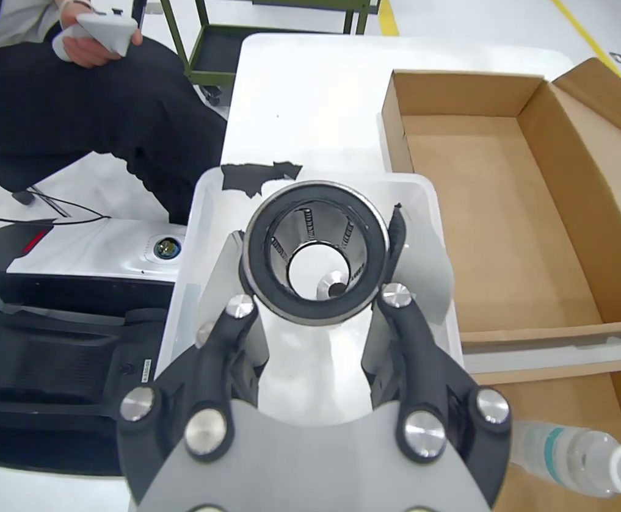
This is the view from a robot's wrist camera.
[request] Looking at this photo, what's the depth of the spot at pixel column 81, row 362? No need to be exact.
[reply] 556 mm
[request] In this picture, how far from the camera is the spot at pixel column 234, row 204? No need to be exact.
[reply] 281 mm
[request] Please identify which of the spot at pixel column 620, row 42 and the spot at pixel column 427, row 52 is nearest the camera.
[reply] the spot at pixel column 427, row 52
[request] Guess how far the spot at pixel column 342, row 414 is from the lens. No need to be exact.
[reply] 262 mm
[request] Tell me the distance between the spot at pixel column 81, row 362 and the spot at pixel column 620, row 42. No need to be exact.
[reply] 3010 mm
